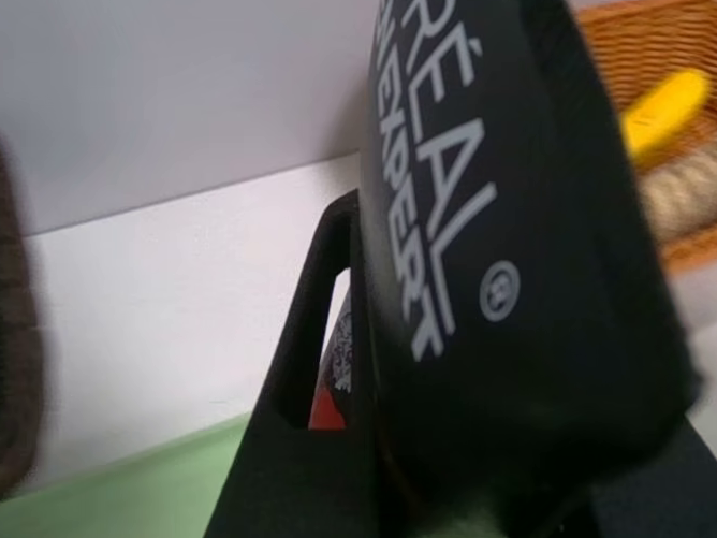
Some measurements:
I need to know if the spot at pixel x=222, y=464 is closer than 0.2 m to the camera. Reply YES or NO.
NO.
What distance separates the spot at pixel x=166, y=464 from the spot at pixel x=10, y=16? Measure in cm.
23.0 cm.
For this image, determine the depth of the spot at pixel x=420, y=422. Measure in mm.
72 mm.
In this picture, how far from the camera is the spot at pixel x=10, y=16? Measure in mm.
321 mm.
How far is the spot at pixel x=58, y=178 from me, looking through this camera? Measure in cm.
40.7 cm.
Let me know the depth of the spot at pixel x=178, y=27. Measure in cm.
35.8 cm.
